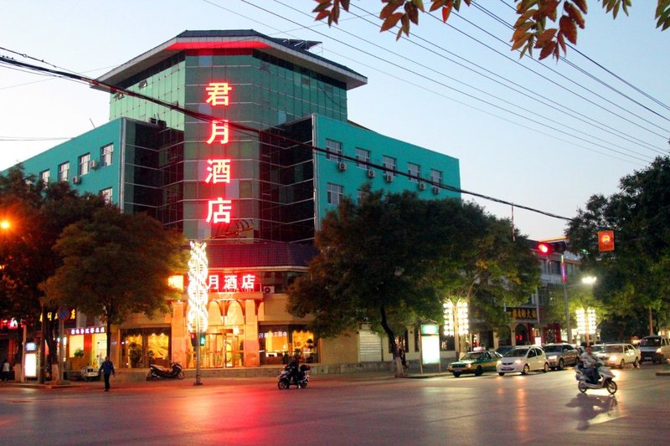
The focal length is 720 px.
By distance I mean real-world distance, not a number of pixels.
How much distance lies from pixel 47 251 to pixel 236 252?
1226 centimetres

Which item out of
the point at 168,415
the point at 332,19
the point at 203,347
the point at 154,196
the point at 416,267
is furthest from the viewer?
the point at 154,196

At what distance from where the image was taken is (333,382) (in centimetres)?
3884

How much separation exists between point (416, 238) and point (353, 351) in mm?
13393

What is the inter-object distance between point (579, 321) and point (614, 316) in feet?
42.6

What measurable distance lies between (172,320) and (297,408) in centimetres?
2943

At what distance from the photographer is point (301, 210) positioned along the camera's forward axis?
55531 mm

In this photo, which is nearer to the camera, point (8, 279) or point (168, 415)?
point (168, 415)

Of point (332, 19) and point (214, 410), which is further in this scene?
point (214, 410)

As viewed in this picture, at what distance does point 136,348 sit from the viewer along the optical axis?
49.8 metres

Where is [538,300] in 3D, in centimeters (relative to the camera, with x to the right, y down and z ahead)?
(2148, 820, 7562)

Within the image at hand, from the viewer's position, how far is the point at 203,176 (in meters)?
53.5

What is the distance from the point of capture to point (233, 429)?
15516 millimetres

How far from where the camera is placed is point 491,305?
5075cm

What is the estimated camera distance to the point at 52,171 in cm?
6550

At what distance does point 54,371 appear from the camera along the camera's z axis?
43812 mm

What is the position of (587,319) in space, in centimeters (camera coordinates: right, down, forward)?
(2103, 802, 5981)

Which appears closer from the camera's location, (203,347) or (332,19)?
(332,19)

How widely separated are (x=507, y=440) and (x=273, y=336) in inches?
1430

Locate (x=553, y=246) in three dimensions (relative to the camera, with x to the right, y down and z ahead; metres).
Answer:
(9.51, 1.02, 31.30)

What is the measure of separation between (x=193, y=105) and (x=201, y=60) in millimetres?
3878

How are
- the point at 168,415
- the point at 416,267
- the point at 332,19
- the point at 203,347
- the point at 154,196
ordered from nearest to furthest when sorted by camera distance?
the point at 332,19 → the point at 168,415 → the point at 416,267 → the point at 203,347 → the point at 154,196

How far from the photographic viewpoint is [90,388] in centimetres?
3950
